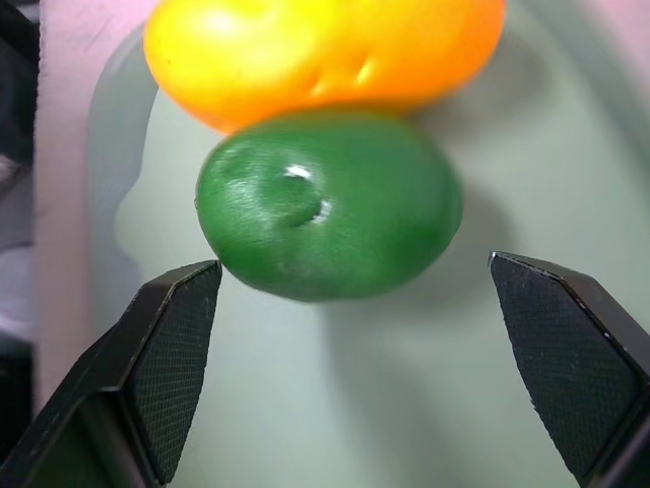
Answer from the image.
For the point at (109, 223) and the point at (199, 333), whose distance to the camera is larger? -> the point at (109, 223)
For the point at (392, 359) and the point at (113, 251), whose distance to the camera is larger? -> the point at (113, 251)
For the point at (65, 97) and the point at (205, 350), whose distance to the camera is larger? -> the point at (65, 97)
From this vantage point, how far off is the point at (358, 398)? -> 12.4 centimeters
Estimate the distance that separates the point at (358, 398) and the point at (65, 97). -> 18.4 centimeters
Distance between the point at (205, 350) and the point at (392, 359) please -> 6.1 centimeters
Please determine how far apart the point at (113, 251) and the point at (199, 333) are. -> 9.0 centimeters
